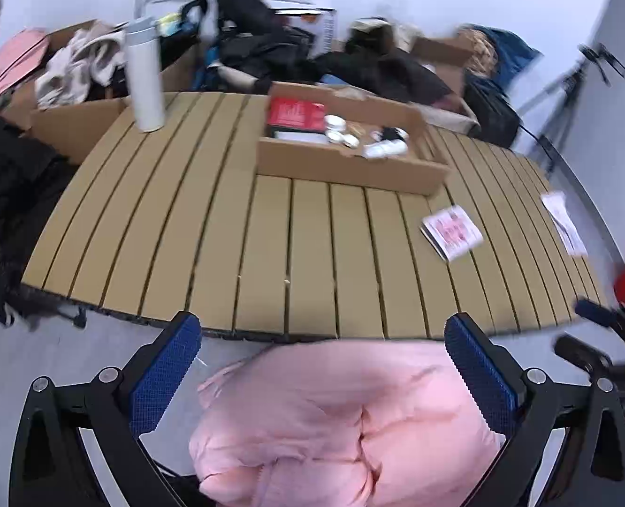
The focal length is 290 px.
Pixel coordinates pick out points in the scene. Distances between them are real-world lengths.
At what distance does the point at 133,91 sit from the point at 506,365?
57.5cm

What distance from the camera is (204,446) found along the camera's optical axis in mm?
203

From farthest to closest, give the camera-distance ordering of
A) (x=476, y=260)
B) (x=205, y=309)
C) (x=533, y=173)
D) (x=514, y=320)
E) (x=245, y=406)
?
(x=533, y=173)
(x=476, y=260)
(x=514, y=320)
(x=205, y=309)
(x=245, y=406)

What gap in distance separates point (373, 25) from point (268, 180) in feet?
2.314

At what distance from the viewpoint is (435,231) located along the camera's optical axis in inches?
16.03

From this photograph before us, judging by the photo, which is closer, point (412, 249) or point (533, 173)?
point (412, 249)

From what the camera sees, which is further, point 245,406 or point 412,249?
point 412,249

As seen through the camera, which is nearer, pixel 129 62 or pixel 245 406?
pixel 245 406

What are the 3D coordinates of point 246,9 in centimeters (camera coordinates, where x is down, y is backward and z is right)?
(-71.2, -60.7, -20.3)

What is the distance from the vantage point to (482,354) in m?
0.076

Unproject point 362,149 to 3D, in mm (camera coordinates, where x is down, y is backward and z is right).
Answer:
(-192, -503, 93)

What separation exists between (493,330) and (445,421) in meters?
0.195

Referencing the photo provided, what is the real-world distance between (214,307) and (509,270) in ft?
1.499

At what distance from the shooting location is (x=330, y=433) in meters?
0.214

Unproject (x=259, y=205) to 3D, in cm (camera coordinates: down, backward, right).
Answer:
(-6.6, -39.6, -7.4)

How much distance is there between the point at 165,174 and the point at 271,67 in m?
0.434

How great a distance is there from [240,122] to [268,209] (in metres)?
0.232

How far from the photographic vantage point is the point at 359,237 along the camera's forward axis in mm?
396

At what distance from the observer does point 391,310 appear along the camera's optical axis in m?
0.342

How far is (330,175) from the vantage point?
0.425 meters

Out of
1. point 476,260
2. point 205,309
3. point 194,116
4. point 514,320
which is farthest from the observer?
point 194,116

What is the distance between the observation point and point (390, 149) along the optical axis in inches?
18.96

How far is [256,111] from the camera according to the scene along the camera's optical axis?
52.9cm
